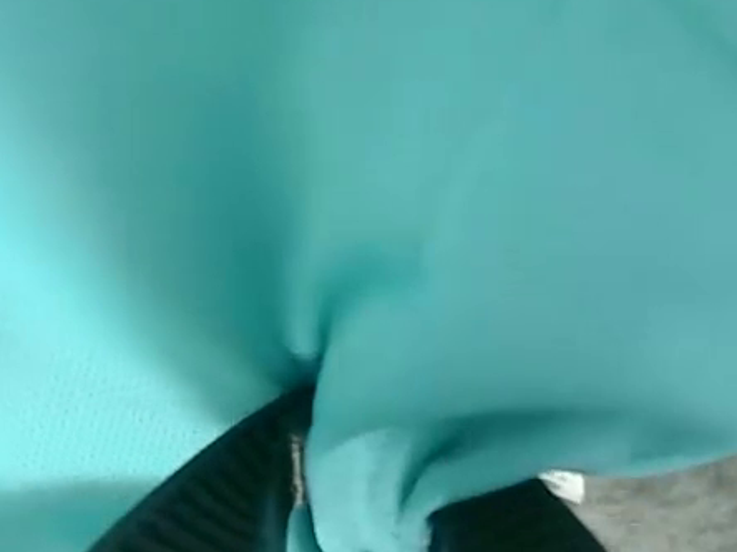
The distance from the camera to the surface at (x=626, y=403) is 110 mm.
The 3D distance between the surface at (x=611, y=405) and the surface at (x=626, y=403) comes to 2 mm.
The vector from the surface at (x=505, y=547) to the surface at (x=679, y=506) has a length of 46 mm.
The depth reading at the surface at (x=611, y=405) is 111 mm.
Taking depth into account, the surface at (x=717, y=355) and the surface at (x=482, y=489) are 40 mm apart.
